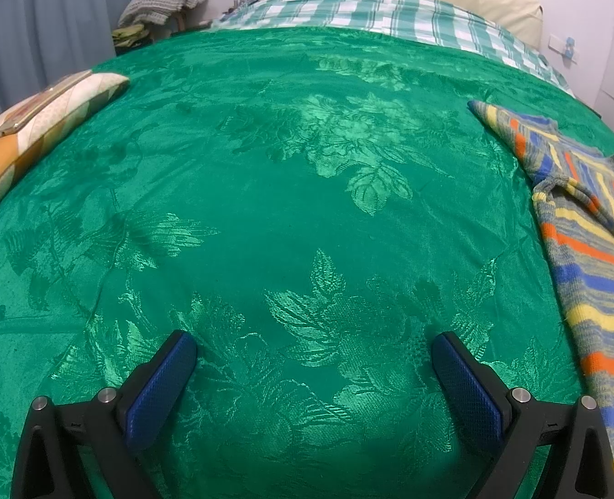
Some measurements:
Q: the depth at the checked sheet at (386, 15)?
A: 0.842 m
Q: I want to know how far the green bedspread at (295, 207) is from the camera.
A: 0.125 m
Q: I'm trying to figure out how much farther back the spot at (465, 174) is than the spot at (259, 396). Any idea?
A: 0.070 m
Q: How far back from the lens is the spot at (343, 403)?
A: 0.078 m
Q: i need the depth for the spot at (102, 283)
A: 0.097 m
